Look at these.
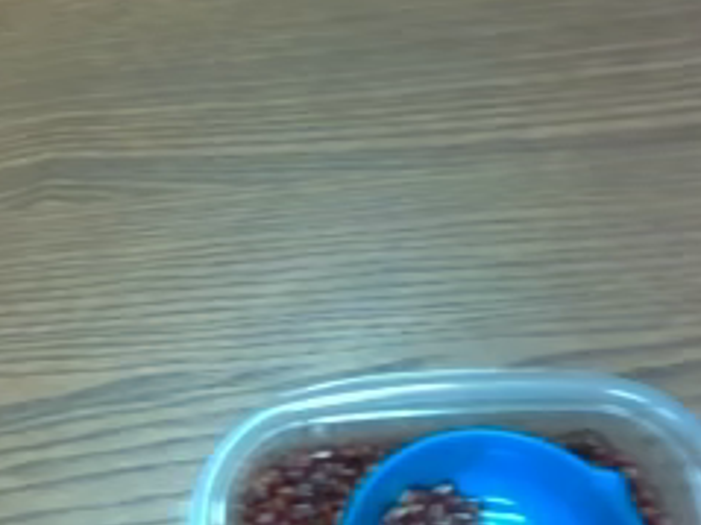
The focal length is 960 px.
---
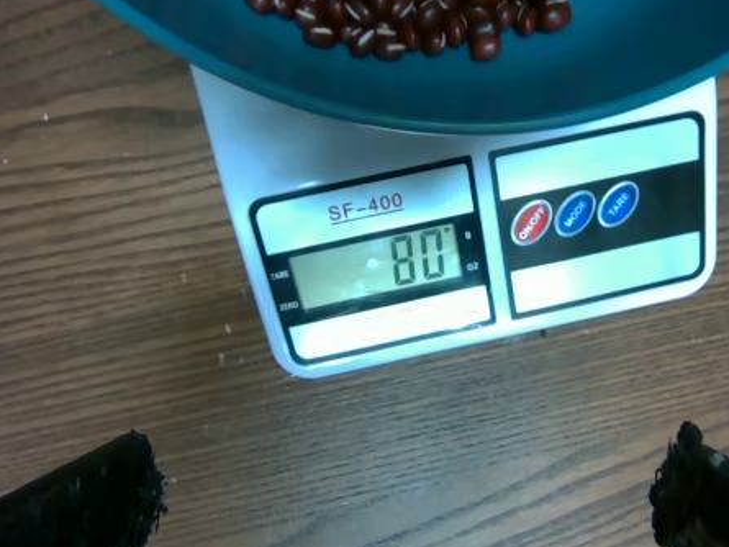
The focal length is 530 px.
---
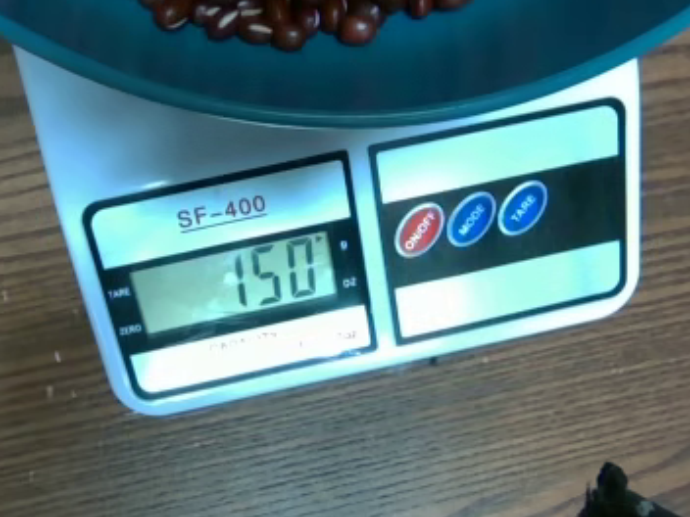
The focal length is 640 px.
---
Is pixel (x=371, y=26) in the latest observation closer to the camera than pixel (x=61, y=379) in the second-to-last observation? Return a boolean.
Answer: True
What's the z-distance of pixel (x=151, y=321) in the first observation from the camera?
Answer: 388 millimetres.
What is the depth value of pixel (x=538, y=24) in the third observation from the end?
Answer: 433 millimetres.
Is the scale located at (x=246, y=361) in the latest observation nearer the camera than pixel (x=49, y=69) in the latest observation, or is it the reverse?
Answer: Pixel (x=49, y=69) in the latest observation.
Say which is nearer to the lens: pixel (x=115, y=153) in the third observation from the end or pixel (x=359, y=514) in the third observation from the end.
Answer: Pixel (x=359, y=514) in the third observation from the end.
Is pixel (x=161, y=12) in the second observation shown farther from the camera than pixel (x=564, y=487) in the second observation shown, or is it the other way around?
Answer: Pixel (x=564, y=487) in the second observation shown.
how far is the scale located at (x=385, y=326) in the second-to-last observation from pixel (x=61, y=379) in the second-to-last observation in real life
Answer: 117 millimetres.
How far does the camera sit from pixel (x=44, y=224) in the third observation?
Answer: 174 millimetres.
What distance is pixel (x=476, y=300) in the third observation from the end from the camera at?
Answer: 392 millimetres.
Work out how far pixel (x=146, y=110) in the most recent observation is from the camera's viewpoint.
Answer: 155 millimetres.
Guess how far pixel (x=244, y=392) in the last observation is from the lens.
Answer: 177 millimetres.
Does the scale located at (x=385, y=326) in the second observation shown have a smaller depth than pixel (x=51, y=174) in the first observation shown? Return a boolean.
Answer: True
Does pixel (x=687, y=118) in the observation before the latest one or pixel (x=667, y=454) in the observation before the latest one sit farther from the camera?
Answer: Pixel (x=667, y=454) in the observation before the latest one.
